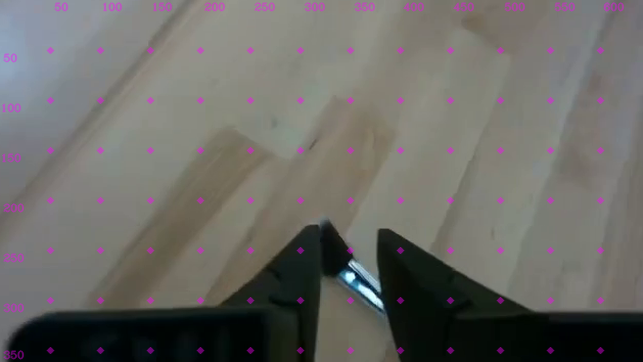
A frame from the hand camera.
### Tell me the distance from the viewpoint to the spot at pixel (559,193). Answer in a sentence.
From where the picture was taken, the spot at pixel (559,193) is about 19.9 cm away.

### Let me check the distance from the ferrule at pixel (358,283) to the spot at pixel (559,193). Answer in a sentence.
From the ferrule at pixel (358,283) to the spot at pixel (559,193) it is 13.9 cm.

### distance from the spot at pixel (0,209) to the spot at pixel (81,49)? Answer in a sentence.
As the crow flies, the spot at pixel (0,209) to the spot at pixel (81,49) is 9.1 cm.

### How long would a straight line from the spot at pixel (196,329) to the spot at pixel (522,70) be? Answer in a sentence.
The spot at pixel (522,70) lies at a distance from the spot at pixel (196,329) of about 25.4 cm.

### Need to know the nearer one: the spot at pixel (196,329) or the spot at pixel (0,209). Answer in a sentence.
Between the spot at pixel (196,329) and the spot at pixel (0,209), the one more in the foreground is the spot at pixel (196,329).

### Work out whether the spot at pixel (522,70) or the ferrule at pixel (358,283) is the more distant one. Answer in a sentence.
Depth comparison of the spot at pixel (522,70) and the ferrule at pixel (358,283): the farther is the spot at pixel (522,70).

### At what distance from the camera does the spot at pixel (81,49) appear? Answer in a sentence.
Relative to the camera, the spot at pixel (81,49) sits at a depth of 18.1 cm.

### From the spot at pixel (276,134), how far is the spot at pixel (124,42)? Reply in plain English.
Straight-line distance, the spot at pixel (276,134) to the spot at pixel (124,42): 10.1 cm.

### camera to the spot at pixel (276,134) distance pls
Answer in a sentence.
The range from the camera to the spot at pixel (276,134) is 18.3 cm.

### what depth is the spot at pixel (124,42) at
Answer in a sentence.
The spot at pixel (124,42) appears at a camera distance of 18.5 cm.

